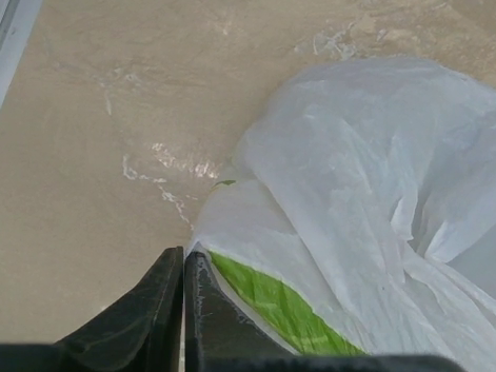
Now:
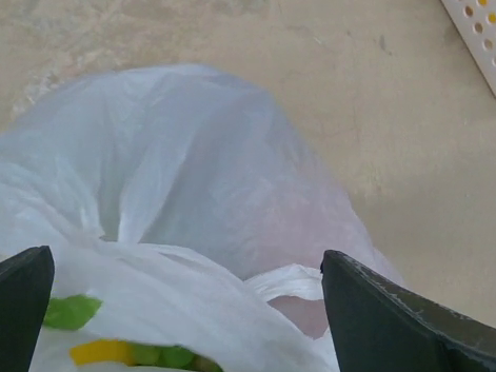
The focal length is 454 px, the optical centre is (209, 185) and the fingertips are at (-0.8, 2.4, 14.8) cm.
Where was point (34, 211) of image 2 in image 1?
[352, 191]
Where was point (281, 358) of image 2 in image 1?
out of view
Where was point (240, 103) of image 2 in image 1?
out of view
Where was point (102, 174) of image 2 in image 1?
[426, 174]
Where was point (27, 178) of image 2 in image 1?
[356, 145]
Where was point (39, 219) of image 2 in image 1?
[355, 204]
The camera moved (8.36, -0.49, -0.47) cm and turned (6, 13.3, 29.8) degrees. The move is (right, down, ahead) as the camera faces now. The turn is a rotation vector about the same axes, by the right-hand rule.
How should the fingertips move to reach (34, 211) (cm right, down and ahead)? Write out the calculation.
Same point in image 1: (352, 191)
Lens distortion: small
Without the rotation = (352, 191) rotated by (-6, -13.3, -29.8) degrees = (243, 193)
Parallax in x = 243 - 34 = 209 px
Pixels from centre = 243 - 209 = 34 px
Depth = (focal length * move right - pixels from centre * move ahead) / parallax = (454 * 8.36 - 34 * (-0.47)) / 209 = (3795.44 - (-15.98)) / 209 = 3811.42 / 209 = 18.2 cm
Right of the camera = (x - centre x) * depth / focal length = (34 - 209) * 18.2 / 454 = -7.0 cm
Down from the camera = (y - centre y) * depth / focal length = (211 - 185) * 18.2 / 454 = 1.0 cm
From the fingertips = (right, down, depth) - fingertips = (-7.0, 1.0, 18.2) - (-0.8, 2.4, 14.8) = (-6.2, -1.4, 3.4) cm
Between the fingers? no
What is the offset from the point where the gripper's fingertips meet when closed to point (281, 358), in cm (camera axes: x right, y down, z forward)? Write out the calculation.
Same point in image 1: out of view, so can't triangulate
Estimated depth ~ 16.1 cm
Right of the camera = (x - centre x) * depth / focal length = (281 - 209) * 16.1 / 454 = 2.6 cm
Down from the camera = (y - centre y) * depth / focal length = (358 - 185) * 16.1 / 454 = 6.1 cm
From the fingertips = (right, down, depth) - fingertips = (2.6, 6.1, 16.1) - (-0.8, 2.4, 14.8) = (3.4, 3.7, 1.3) cm
Between the fingers? no
